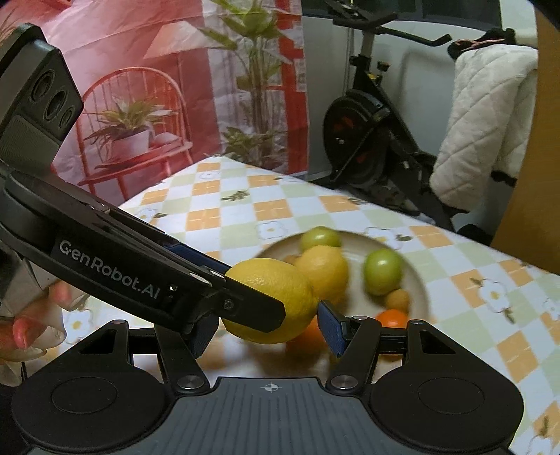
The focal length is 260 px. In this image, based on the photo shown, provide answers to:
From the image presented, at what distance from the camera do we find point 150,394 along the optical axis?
4.8cm

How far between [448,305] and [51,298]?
0.352 meters

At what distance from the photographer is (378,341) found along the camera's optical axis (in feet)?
0.267

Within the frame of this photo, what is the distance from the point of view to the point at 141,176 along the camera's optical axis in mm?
890

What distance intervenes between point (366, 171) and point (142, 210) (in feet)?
3.449

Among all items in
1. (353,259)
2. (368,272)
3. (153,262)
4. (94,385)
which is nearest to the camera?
(94,385)

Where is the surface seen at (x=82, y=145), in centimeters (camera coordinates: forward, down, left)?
(70.5, -35.3, 66.4)

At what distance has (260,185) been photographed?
1.592ft

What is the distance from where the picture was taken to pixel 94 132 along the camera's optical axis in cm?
70.4

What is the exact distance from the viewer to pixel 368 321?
0.325 feet

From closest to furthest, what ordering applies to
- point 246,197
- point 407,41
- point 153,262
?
point 153,262 → point 246,197 → point 407,41

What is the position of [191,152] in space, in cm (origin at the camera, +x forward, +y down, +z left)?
(93.3, -35.4, 30.0)

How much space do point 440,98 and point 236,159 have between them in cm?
99.6

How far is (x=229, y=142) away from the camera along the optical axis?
3.197 feet

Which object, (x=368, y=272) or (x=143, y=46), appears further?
(x=143, y=46)

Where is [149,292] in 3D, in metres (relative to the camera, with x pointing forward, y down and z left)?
(0.075, 0.015, 0.038)

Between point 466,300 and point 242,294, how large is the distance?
28.3 cm

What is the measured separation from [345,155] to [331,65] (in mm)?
568

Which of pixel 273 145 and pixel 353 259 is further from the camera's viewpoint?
pixel 273 145

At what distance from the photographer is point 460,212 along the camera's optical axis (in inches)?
23.93

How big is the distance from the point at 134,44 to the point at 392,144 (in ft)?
3.079

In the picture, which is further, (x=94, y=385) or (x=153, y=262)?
(x=153, y=262)

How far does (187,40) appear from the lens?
0.661 metres
